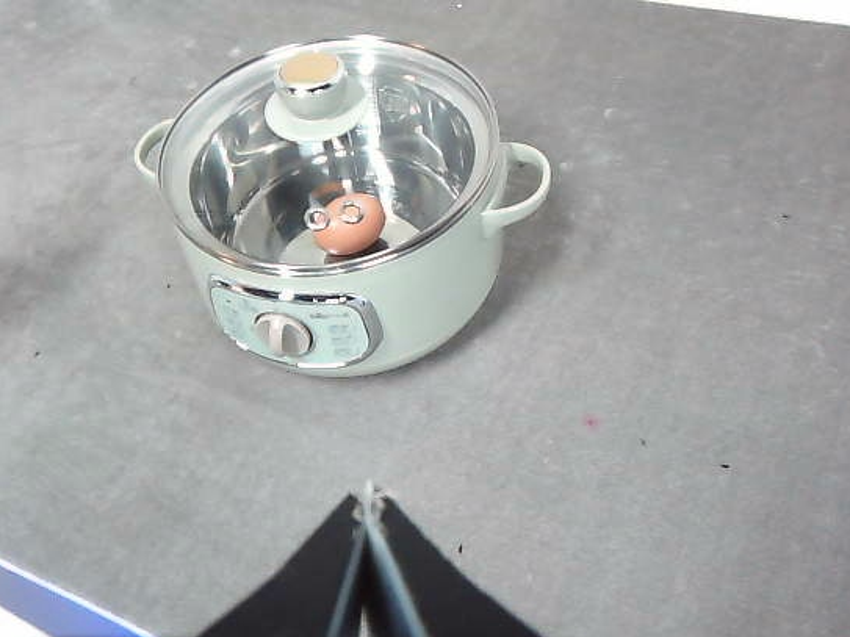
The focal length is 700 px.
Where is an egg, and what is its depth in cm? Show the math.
Position in the image: (349, 224)
Endpoints: (315, 242), (382, 208)
Span in the image = sqrt((382 - 315)^2 + (242 - 208)^2) = 75 px
Physical span ≈ 5.7 cm
Distance = focal length * physical span / span in the image = 700 * 5.7 / 75 = 53.2 cm
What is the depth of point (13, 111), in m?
0.777
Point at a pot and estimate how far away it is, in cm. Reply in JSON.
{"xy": [332, 299], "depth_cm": 44.5}
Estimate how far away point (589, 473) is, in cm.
48.0
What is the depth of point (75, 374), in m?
0.577
